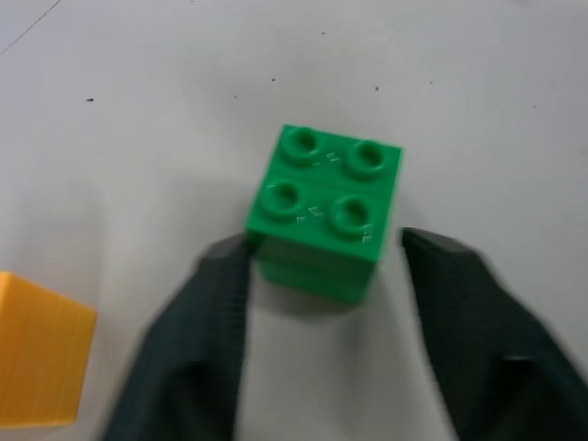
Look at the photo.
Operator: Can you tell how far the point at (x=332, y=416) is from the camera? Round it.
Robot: 10 centimeters
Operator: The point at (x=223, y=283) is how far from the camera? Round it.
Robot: 8 centimeters
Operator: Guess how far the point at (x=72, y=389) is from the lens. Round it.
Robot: 11 centimeters
